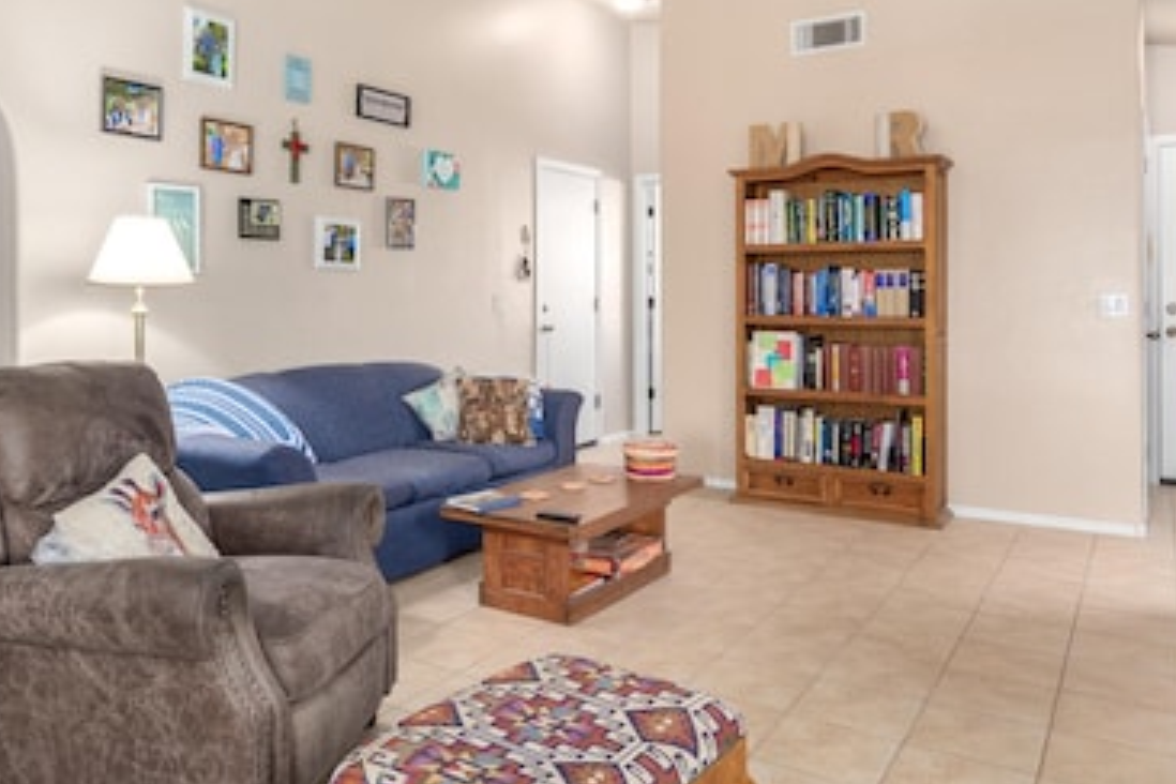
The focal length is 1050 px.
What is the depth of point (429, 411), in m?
5.047
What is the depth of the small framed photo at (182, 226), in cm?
446.9
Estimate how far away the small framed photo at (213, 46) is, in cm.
458.6
